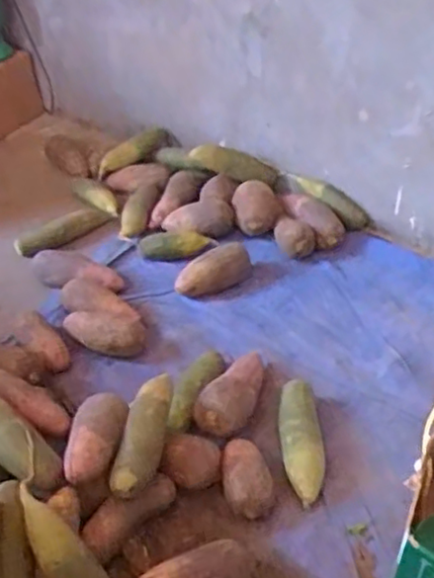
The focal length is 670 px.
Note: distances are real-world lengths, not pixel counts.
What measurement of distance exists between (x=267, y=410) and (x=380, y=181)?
549mm

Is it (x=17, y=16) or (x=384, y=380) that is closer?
(x=384, y=380)

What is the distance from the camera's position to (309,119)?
1.347 metres

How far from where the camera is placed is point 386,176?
1305mm

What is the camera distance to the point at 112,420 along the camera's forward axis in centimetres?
89.6

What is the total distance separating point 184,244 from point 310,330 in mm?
313

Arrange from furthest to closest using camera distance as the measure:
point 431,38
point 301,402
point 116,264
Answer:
point 116,264 → point 431,38 → point 301,402

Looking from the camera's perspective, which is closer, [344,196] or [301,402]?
[301,402]

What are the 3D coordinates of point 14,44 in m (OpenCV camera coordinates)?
(-0.448, -0.540, 1.459)

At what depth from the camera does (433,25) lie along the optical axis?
1104mm

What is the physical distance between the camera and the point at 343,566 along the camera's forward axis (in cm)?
87.7

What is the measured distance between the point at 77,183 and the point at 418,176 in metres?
0.715

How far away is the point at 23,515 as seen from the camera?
31.45 inches

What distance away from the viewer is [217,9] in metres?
1.315

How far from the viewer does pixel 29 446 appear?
851 mm

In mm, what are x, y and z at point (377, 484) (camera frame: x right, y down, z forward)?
(230, 281, 965)

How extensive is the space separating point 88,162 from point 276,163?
0.406 m

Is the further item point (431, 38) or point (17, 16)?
point (17, 16)

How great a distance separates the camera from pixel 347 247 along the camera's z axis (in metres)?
1.327

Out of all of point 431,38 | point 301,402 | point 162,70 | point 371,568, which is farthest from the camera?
point 162,70

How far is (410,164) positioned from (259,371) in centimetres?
51.8

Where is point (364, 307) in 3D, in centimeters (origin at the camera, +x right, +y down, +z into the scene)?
(27.3, 3.4, 123.5)

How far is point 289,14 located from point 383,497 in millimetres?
868
